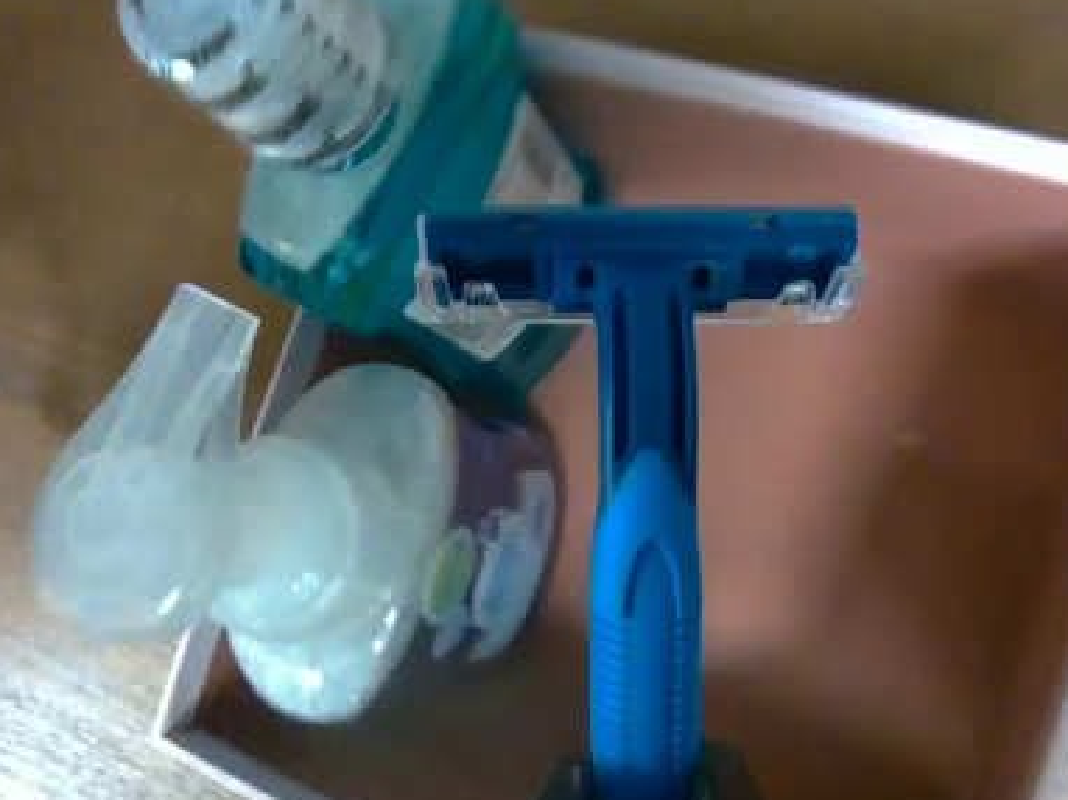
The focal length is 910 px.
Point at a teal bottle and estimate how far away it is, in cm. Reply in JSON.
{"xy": [356, 71], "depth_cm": 15.2}
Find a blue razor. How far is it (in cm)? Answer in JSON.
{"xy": [630, 272], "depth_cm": 8.8}
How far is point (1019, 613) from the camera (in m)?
0.26
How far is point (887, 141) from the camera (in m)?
0.20
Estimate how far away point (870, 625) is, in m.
0.27
